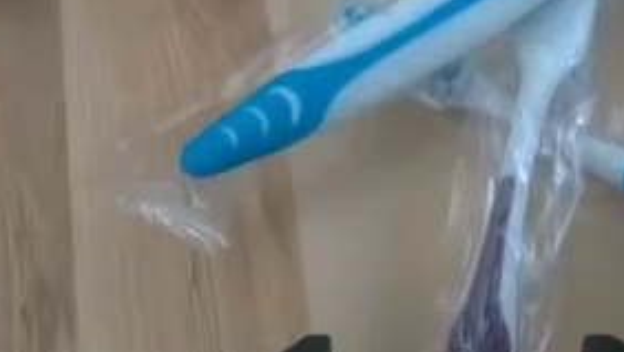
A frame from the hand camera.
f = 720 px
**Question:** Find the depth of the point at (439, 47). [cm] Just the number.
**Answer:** 12.3

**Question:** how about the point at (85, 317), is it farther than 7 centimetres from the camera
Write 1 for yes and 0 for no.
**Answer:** 1

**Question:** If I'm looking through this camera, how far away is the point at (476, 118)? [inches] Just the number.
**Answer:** 5.6

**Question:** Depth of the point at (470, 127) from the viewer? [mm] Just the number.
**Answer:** 142

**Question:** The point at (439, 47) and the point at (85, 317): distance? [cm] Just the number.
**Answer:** 8.2

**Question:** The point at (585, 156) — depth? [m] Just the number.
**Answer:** 0.136

